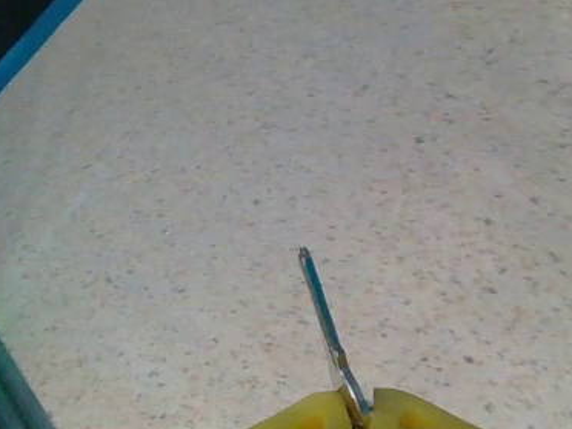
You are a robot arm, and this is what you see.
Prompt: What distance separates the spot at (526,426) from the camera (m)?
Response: The depth is 0.262 m.

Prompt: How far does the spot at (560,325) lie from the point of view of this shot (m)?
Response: Close to 0.273 m.

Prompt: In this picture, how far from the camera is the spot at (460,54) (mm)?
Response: It's about 373 mm away.

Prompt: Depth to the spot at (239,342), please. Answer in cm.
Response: It's about 36.1 cm away.

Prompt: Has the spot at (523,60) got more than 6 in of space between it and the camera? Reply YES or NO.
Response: YES

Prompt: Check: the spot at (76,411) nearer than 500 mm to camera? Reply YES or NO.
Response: YES

